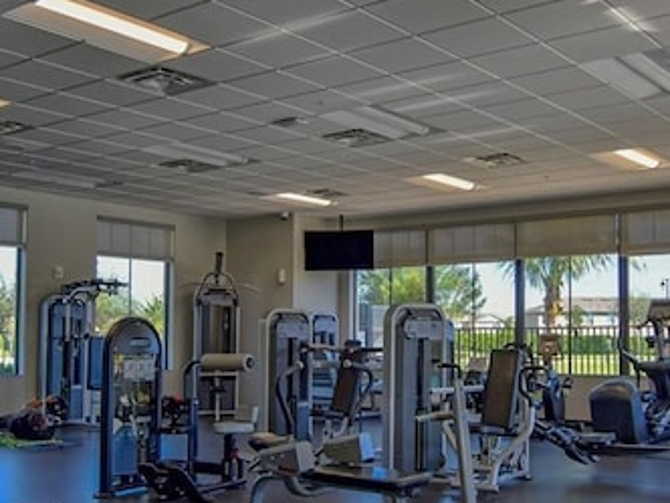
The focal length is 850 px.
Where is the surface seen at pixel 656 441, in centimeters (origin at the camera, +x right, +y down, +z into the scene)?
(286, 169, 743)

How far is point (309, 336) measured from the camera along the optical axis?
23.7 feet

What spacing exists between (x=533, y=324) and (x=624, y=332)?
128cm

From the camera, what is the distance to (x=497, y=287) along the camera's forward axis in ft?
39.0

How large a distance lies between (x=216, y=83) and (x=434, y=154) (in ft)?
9.64

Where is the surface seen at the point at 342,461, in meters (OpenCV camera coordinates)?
(0.04, 1.21, 4.85)

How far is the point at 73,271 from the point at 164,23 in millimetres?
6876

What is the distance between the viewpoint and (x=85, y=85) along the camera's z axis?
6.37 m

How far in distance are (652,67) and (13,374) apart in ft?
27.3

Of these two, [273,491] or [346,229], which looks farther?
[346,229]

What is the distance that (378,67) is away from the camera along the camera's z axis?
5884mm

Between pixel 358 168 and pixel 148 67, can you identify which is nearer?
pixel 148 67

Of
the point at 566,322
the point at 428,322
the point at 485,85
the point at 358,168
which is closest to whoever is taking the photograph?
the point at 428,322

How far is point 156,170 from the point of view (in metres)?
9.49

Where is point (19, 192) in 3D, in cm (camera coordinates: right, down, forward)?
(-394, -72, 1080)

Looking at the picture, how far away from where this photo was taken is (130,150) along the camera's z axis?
8504 millimetres

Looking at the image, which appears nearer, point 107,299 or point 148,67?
point 148,67

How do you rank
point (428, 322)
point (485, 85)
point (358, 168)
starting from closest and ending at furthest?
1. point (428, 322)
2. point (485, 85)
3. point (358, 168)

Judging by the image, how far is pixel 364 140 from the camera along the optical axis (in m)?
8.03

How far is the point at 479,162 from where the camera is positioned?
350 inches

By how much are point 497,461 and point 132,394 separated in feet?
9.18

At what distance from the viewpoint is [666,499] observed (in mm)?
5878

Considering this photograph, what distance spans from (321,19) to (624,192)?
6.69 meters
